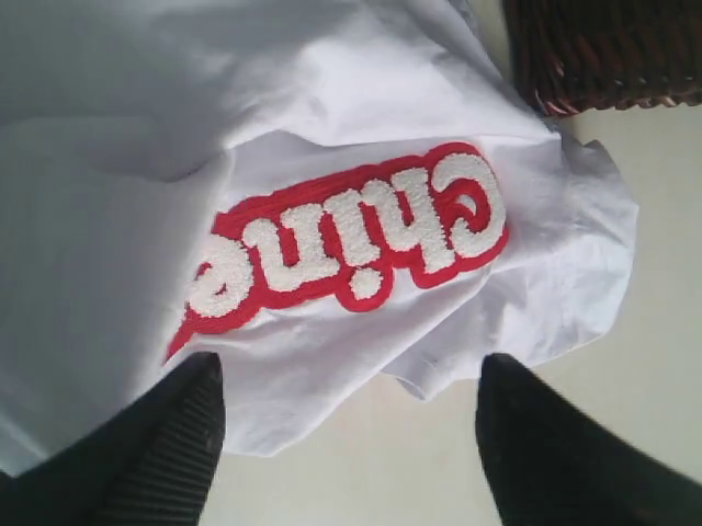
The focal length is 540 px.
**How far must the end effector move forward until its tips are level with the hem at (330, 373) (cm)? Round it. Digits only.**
17

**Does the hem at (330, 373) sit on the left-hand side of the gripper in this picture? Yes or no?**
Yes.

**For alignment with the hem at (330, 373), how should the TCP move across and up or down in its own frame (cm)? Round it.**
left 1, down 11

